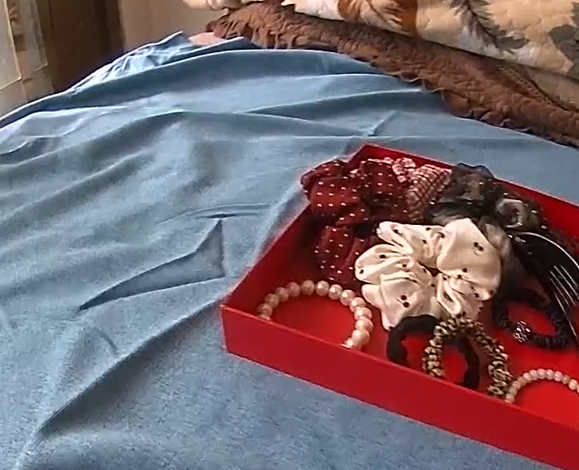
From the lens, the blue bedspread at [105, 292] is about 32cm away.
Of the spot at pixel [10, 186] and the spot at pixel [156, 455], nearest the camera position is the spot at pixel [156, 455].
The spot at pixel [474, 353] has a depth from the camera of 26cm.
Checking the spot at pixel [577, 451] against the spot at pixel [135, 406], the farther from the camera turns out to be the spot at pixel [135, 406].
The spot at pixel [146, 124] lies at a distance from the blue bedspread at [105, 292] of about 26cm.
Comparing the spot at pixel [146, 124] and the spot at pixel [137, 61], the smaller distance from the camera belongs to the spot at pixel [146, 124].
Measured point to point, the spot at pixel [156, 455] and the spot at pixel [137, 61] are 65cm apart.
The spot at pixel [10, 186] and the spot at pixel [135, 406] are 34cm apart.
